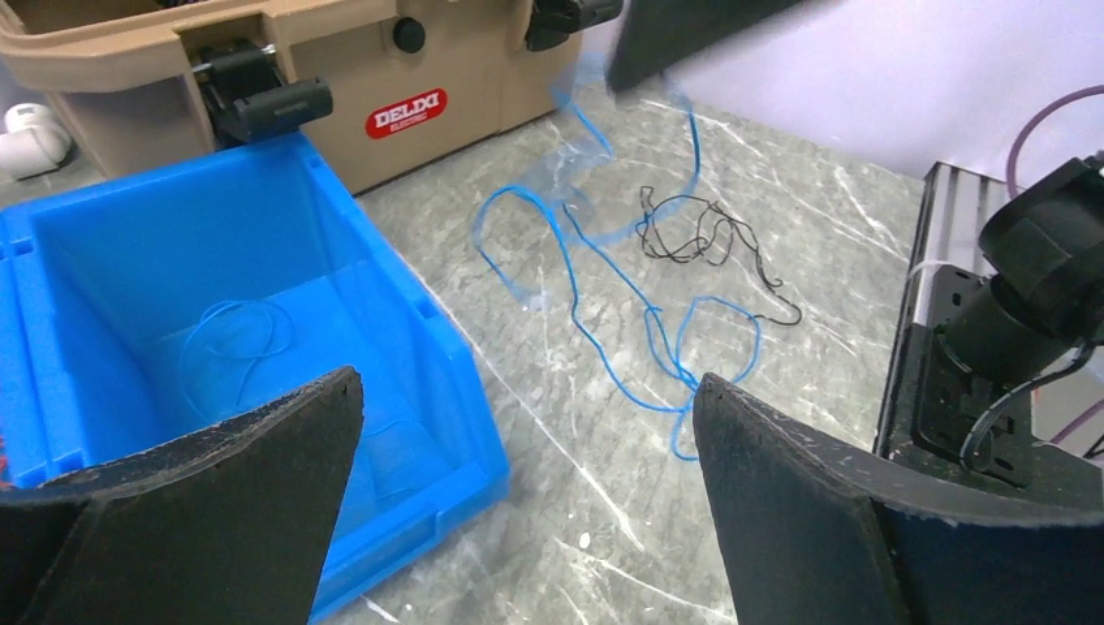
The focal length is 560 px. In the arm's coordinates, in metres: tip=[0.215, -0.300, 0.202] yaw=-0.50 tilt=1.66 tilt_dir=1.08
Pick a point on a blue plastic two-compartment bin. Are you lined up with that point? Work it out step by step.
Blue plastic two-compartment bin: at (205, 276)
Going straight down, the gripper lands at: (508, 607)
Error right in the picture ≈ -0.208 m
Error up in the picture ≈ 0.174 m
Picture right, in the arm's axes = (cos(yaw), sin(yaw)) = (cos(-0.50), sin(-0.50)) = (0.878, -0.479)
Picture up, in the arm's axes = (-sin(yaw), cos(yaw)) = (0.479, 0.878)
Move = error right × picture right + error up × picture up = -0.208 × (0.878, -0.479) + 0.174 × (0.479, 0.878) = (-0.099, 0.252) m
Target = tip + move = (0.215, -0.300) + (-0.099, 0.252) = (0.116, -0.048) m
Distance to move = √((-0.099)² + 0.252²) = 0.271 m
Lined up (within 0.02 m)? 0.271 ≥ 0.02, so no
